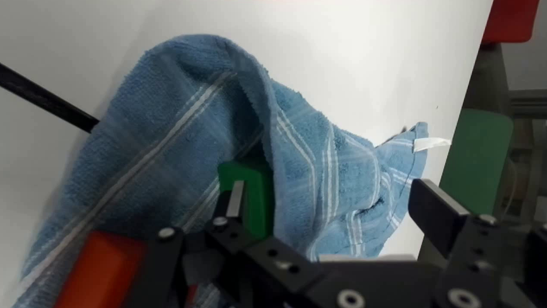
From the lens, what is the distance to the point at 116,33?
17.1cm

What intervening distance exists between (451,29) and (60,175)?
632 millimetres

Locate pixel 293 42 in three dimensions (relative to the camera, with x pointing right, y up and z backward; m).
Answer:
(0.018, 0.102, -0.270)

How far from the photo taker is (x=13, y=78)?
0.468 ft

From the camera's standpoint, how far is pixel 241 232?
0.351 feet

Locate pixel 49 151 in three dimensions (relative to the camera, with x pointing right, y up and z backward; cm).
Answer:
(-12.0, 0.2, -15.6)

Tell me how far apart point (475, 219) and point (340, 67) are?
0.798 feet

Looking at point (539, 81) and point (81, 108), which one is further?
point (539, 81)

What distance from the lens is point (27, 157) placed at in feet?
0.493

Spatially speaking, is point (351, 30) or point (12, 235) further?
point (351, 30)

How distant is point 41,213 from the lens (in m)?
0.156

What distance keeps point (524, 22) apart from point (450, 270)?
1.374 m

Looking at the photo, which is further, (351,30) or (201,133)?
(351,30)

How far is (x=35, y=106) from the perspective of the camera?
5.90 inches

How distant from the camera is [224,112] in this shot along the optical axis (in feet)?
0.735

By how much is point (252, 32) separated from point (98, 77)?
12.2cm

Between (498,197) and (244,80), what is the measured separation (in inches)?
41.69

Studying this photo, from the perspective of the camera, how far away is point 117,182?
17.4 centimetres

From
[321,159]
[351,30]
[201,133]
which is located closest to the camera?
[201,133]

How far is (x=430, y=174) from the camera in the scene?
552mm

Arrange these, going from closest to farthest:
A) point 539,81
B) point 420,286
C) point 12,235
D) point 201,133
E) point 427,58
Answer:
1. point 420,286
2. point 12,235
3. point 201,133
4. point 427,58
5. point 539,81

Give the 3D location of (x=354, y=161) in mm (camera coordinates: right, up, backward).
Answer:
(72, -7, -265)

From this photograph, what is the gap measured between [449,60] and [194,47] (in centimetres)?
54.3
